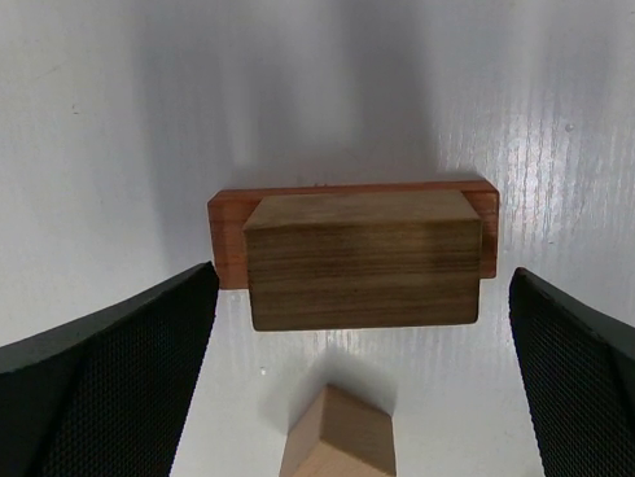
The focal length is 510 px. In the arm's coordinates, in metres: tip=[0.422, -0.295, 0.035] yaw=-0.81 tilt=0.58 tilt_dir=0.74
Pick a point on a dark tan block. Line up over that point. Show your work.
Dark tan block: at (354, 258)
Going straight down, the gripper lands at: (360, 276)
Error right in the picture ≈ -0.001 m
Error up in the picture ≈ 0.013 m
Picture right, in the arm's axes = (cos(yaw), sin(yaw)) = (cos(-0.81), sin(-0.81)) = (0.689, -0.724)
Picture up, in the arm's axes = (-sin(yaw), cos(yaw)) = (0.724, 0.689)
Move = error right × picture right + error up × picture up = -0.001 × (0.689, -0.724) + 0.013 × (0.724, 0.689) = (0.009, 0.010) m
Target = tip + move = (0.422, -0.295) + (0.009, 0.010) = (0.431, -0.285) m
Distance to move = √(0.009² + 0.010²) = 0.013 m
Lined up to begin with (within 0.02 m)? 0.013 < 0.02, so yes
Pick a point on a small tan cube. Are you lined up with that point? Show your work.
Small tan cube: at (337, 462)
Going straight down, the gripper lands at: (360, 276)
Error right in the picture ≈ -0.008 m
Error up in the picture ≈ -0.065 m
Picture right, in the arm's axes = (cos(yaw), sin(yaw)) = (cos(-0.81), sin(-0.81)) = (0.689, -0.724)
Picture up, in the arm's axes = (-sin(yaw), cos(yaw)) = (0.724, 0.689)
Move = error right × picture right + error up × picture up = -0.008 × (0.689, -0.724) + (-0.065) × (0.724, 0.689) = (-0.053, -0.039) m
Target = tip + move = (0.422, -0.295) + (-0.053, -0.039) = (0.369, -0.334) m
Distance to move = √((-0.053)² + (-0.039)²) = 0.066 m
Lined up (within 0.02 m)? 0.066 ≥ 0.02, so no
